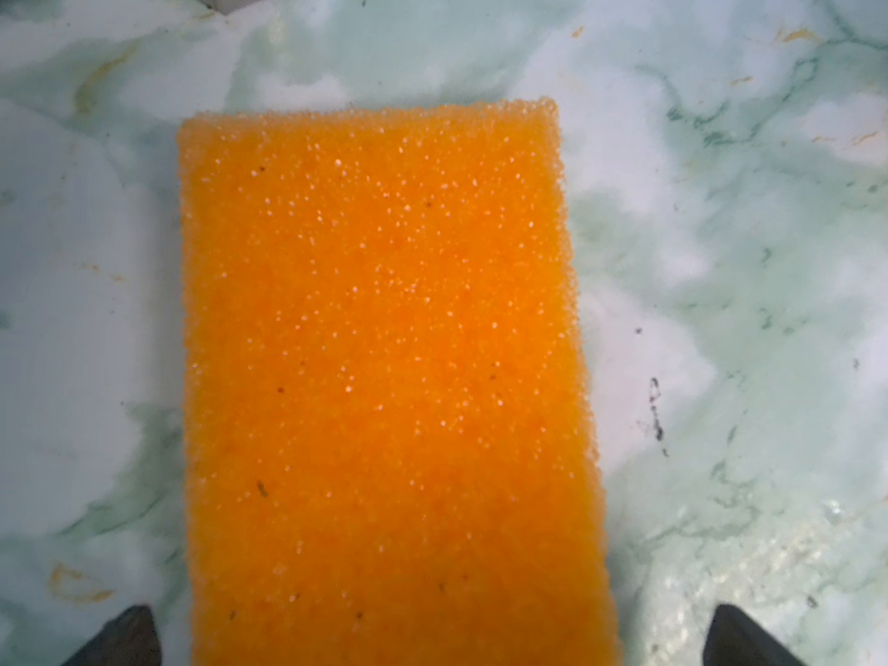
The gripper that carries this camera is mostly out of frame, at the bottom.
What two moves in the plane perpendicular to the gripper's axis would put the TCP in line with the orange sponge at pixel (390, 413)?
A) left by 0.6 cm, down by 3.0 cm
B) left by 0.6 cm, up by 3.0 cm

B) left by 0.6 cm, up by 3.0 cm

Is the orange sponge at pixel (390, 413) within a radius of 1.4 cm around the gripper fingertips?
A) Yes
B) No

B) No

